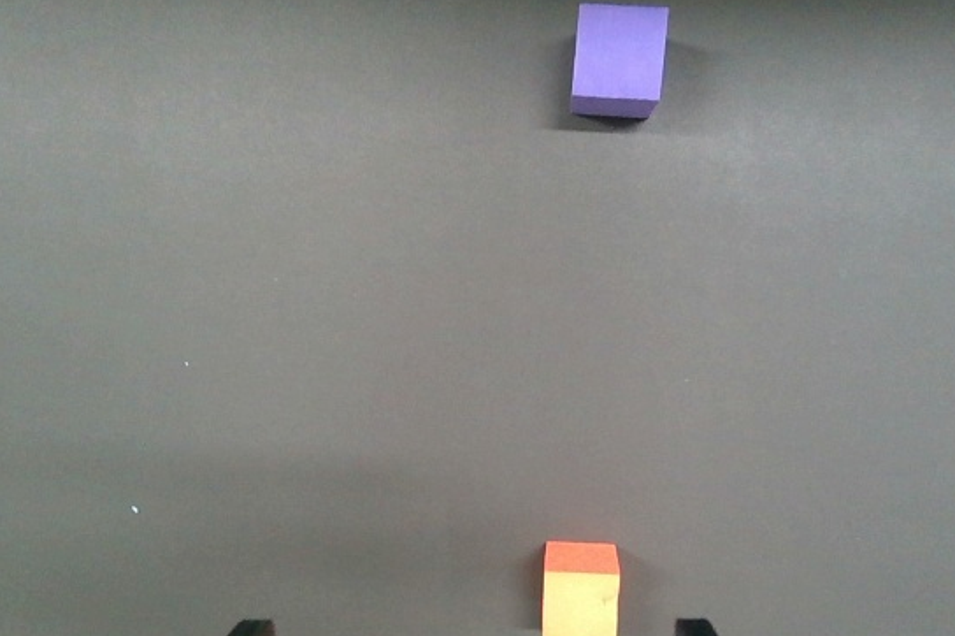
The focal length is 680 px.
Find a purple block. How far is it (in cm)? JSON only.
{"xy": [620, 39], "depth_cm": 46.1}
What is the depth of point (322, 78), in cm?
53.7
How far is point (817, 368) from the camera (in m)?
0.549
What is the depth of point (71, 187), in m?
0.571
